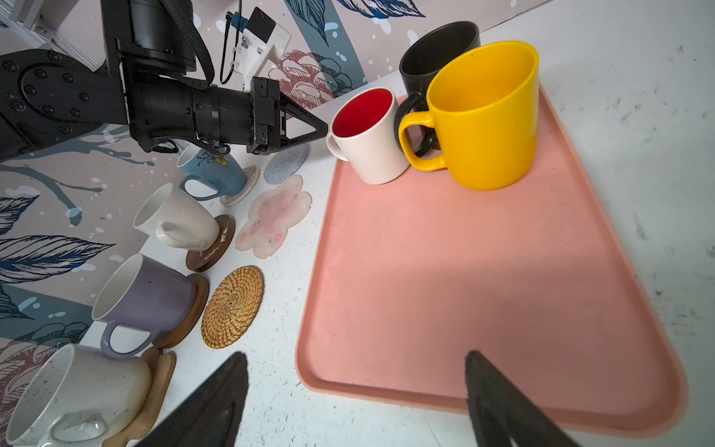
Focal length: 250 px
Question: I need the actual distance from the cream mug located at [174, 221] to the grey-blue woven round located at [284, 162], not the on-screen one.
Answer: 0.206 m

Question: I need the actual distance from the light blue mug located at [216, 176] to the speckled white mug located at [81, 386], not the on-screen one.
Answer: 0.319 m

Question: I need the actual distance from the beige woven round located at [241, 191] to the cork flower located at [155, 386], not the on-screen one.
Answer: 0.322 m

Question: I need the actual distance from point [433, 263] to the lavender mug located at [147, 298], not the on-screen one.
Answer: 0.364 m

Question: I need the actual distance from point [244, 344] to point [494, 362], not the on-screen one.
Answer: 0.273 m

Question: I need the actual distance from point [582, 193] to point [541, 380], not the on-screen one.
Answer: 0.144 m

